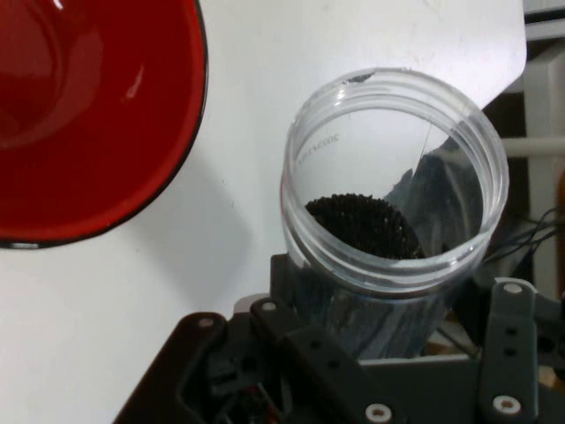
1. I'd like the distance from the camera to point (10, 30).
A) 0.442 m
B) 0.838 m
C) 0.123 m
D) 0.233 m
D
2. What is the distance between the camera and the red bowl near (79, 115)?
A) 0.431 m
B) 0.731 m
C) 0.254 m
C
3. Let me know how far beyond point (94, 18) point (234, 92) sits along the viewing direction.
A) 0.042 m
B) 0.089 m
B
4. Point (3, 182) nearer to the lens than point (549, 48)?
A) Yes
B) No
A
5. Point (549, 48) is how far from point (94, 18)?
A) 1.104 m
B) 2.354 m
A
